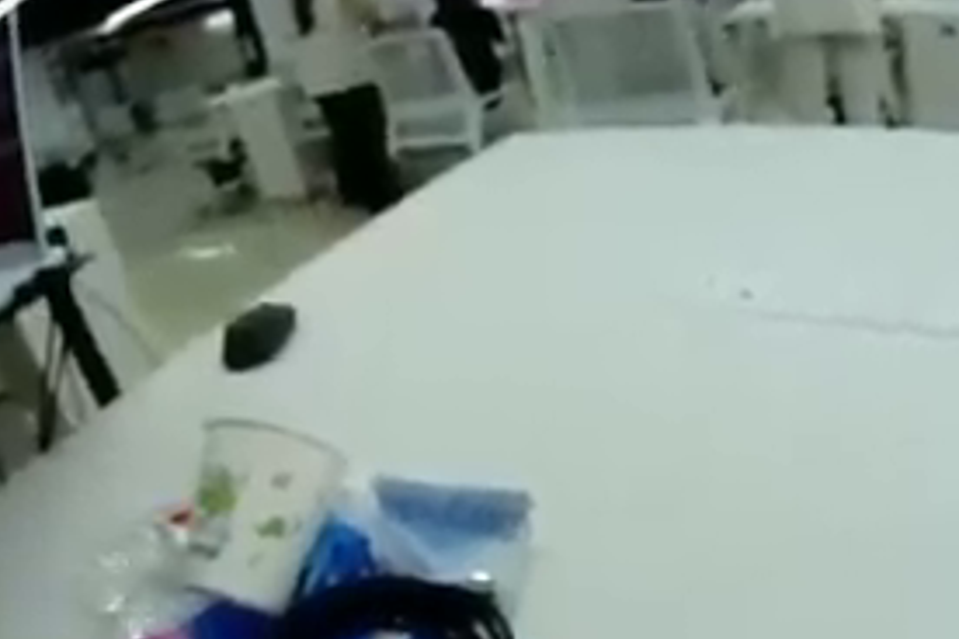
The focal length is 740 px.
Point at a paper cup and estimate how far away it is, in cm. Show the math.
Position in the image: (265, 487)
Edges: (226, 596), (282, 428)
Apparent size = sqrt((282 - 226)^2 + (596 - 428)^2) = 177 px
Physical size: about 8.4 cm
Depth = focal length * physical size / apparent size = 740 * 8.4 / 177 = 35.1 cm
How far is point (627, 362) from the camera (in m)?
0.495
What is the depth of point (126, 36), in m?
4.639
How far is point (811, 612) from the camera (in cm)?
27.5
